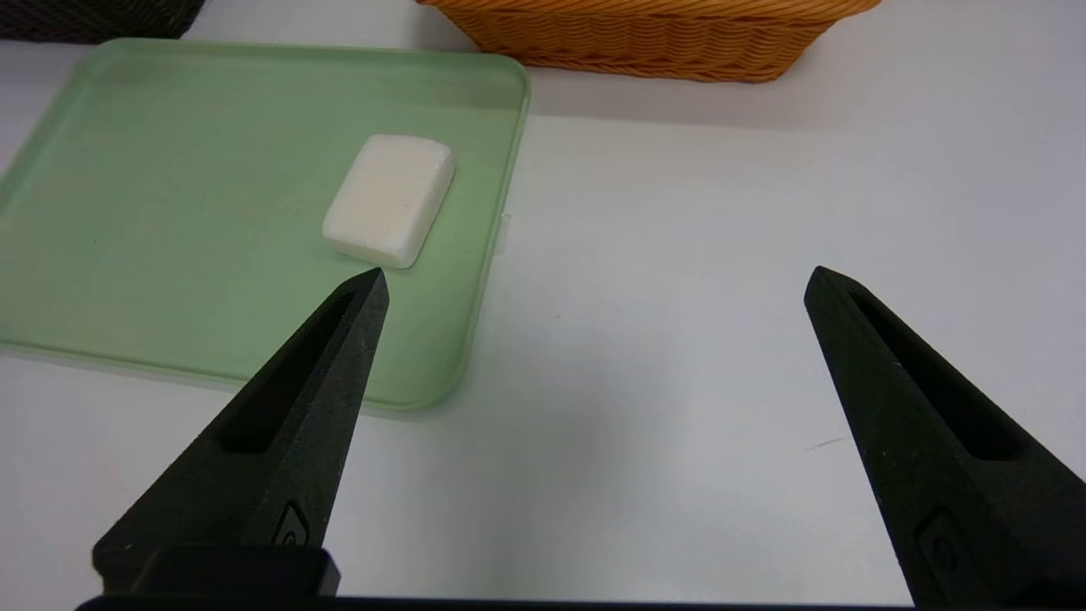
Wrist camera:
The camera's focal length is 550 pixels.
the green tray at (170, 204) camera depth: 0.392 m
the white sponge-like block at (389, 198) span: 0.088 m
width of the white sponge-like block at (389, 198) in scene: 0.062 m
